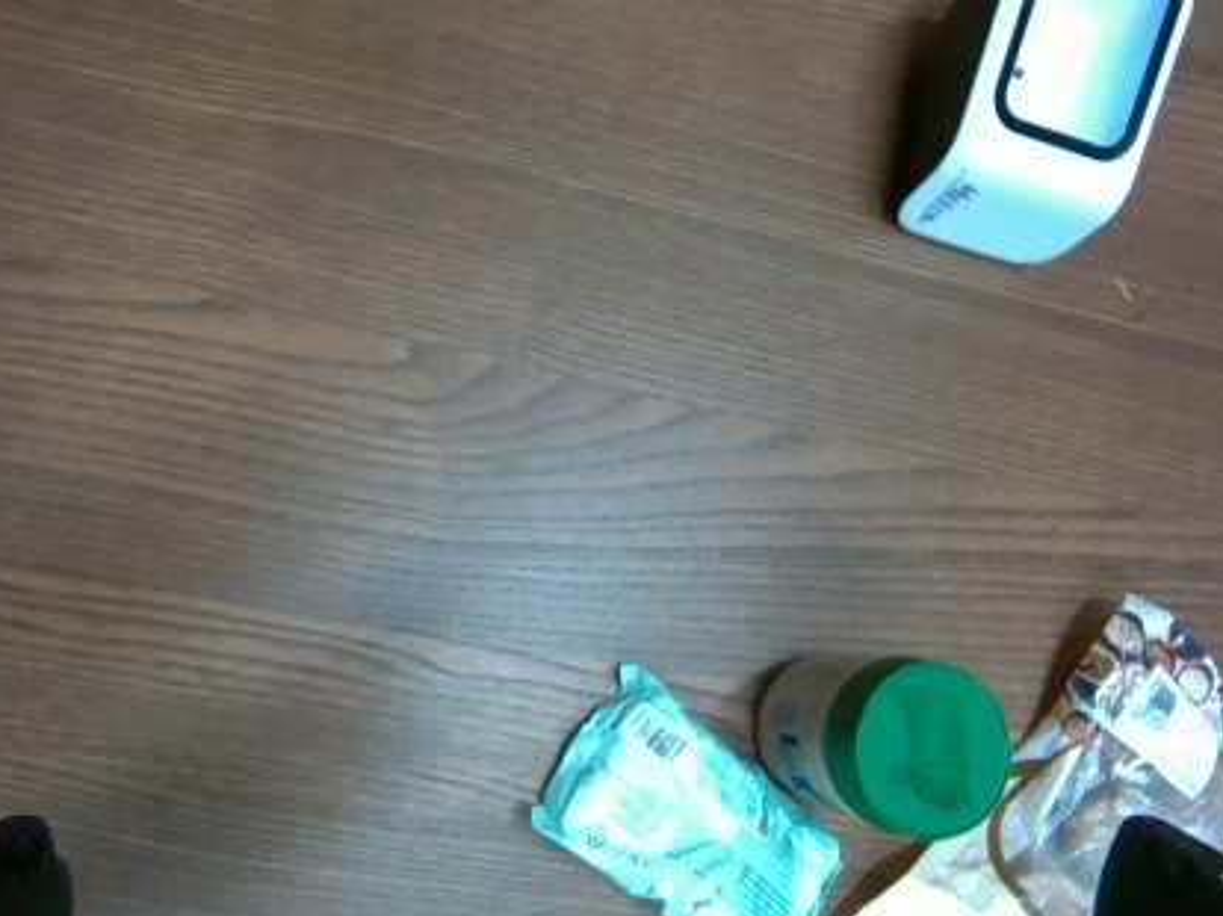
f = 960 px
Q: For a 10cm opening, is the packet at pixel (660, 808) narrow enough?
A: yes
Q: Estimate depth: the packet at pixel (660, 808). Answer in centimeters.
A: About 39.0cm.
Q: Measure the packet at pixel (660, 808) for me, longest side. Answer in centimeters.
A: 12.1cm.
